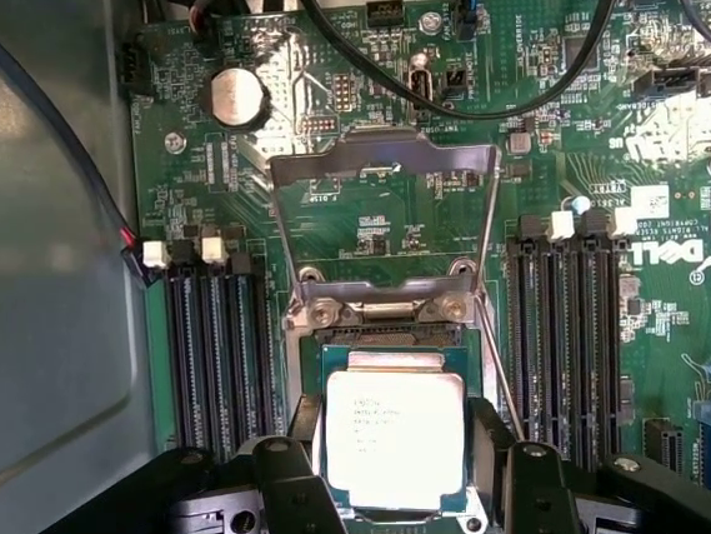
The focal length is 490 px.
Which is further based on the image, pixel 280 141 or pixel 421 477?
pixel 280 141

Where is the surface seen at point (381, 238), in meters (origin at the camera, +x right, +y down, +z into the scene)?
(0.009, -0.010, 0.178)

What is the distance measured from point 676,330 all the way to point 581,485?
0.105 meters

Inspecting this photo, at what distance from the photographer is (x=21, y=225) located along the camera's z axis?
0.413ft

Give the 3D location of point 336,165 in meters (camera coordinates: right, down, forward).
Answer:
(-0.005, -0.026, 0.130)

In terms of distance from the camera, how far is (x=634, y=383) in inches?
6.93

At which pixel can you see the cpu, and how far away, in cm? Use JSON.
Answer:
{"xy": [394, 440], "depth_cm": 14.0}

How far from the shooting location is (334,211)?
179 mm

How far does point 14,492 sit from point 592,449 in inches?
7.05

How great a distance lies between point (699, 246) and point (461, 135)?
93 millimetres

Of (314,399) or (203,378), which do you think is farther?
(203,378)

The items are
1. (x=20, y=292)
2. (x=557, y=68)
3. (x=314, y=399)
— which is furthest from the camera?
(x=557, y=68)

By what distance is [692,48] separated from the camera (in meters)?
0.170

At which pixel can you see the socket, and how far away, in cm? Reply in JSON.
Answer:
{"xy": [386, 337], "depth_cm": 17.4}

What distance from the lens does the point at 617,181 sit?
0.569 ft

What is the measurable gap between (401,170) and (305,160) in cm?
5.8

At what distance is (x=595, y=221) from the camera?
15.7 cm

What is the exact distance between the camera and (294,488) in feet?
0.288

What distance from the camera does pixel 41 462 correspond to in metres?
0.128
